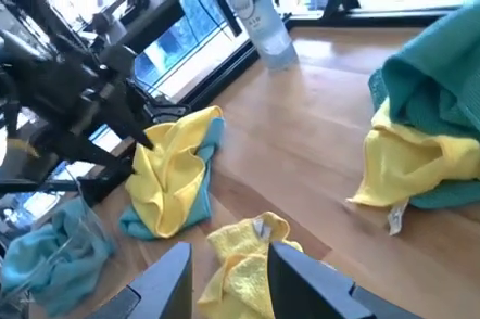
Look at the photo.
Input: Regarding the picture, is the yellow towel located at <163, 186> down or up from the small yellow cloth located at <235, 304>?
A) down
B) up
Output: B
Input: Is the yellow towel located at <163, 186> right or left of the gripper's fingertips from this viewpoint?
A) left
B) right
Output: A
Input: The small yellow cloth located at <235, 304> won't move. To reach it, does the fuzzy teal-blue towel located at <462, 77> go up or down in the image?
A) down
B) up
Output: A
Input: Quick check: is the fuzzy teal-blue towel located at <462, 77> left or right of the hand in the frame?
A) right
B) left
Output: A
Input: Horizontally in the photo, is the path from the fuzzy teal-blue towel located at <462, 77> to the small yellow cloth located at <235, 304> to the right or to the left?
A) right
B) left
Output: B
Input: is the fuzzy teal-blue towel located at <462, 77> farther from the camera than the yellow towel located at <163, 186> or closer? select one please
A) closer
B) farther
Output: A
